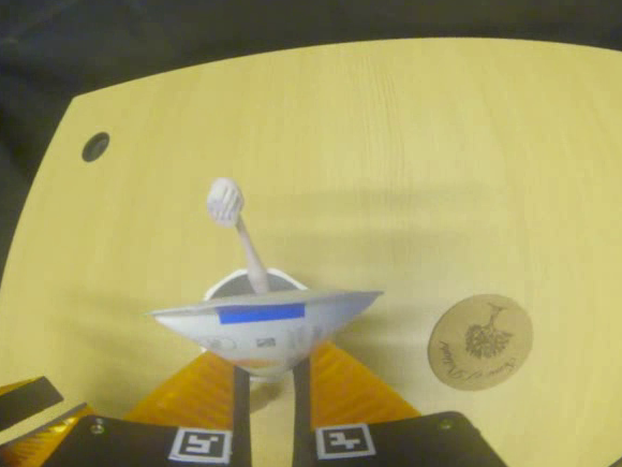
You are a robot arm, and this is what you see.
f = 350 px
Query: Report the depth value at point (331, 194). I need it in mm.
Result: 306 mm
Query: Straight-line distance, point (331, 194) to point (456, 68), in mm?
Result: 229 mm
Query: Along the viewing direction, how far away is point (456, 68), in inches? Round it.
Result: 13 in
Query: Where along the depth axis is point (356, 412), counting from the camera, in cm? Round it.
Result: 9 cm
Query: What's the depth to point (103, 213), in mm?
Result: 367 mm
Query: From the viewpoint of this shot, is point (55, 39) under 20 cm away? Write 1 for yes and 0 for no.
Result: 0
